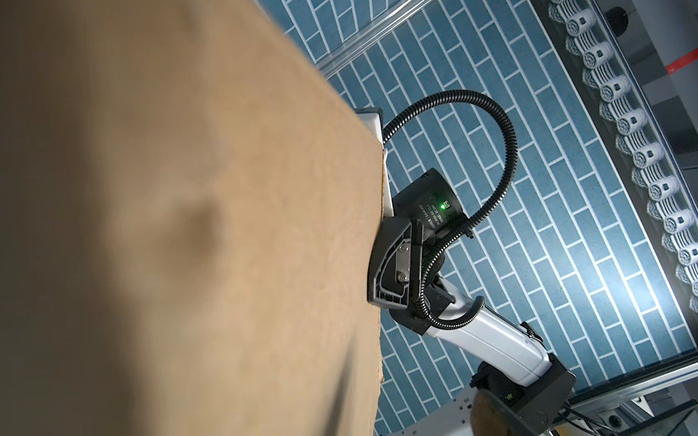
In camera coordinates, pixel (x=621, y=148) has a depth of 70 cm.
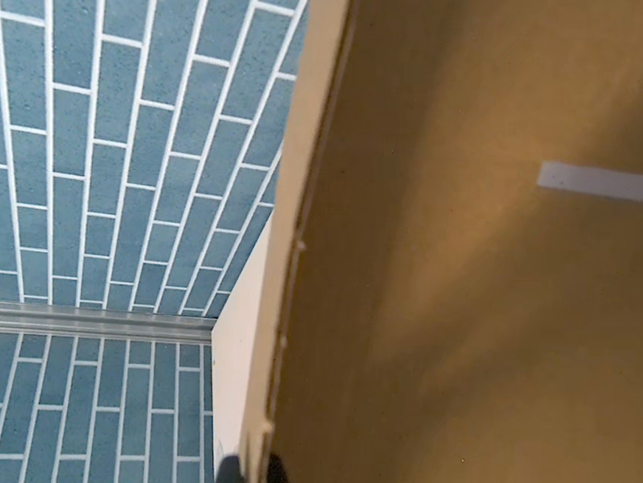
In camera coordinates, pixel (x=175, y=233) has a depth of 65 cm.
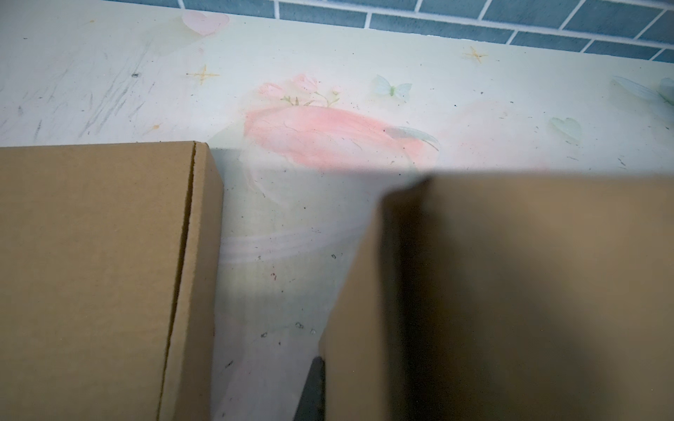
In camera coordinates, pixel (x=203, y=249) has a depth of 13 cm.
